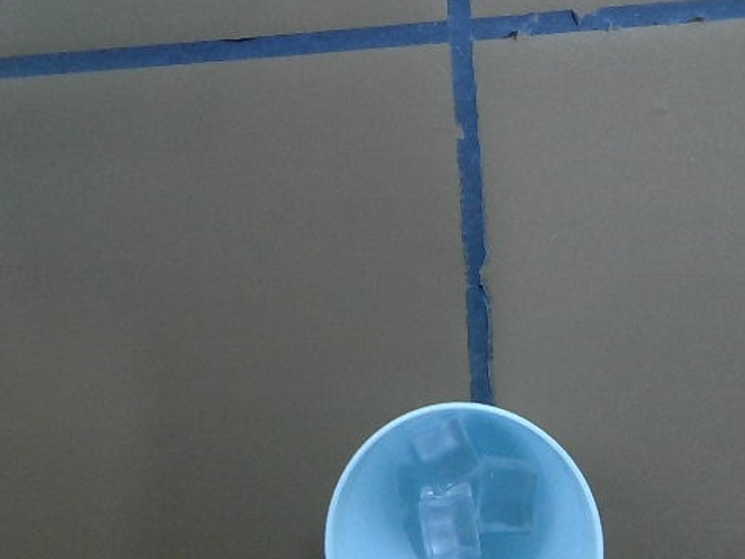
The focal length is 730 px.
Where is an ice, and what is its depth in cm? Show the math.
Location: (449, 533)
Endpoints: (420, 527), (476, 521)
Size in the image = √((476 - 420)² + (527 - 521)²) = 56 px
Real size ≈ 2.2 cm
Depth = focal length · real size / size in the image = 730 · 2.2 / 56 = 28.7 cm
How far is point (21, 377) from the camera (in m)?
0.306
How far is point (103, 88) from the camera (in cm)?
32.0
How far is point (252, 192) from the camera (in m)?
0.309
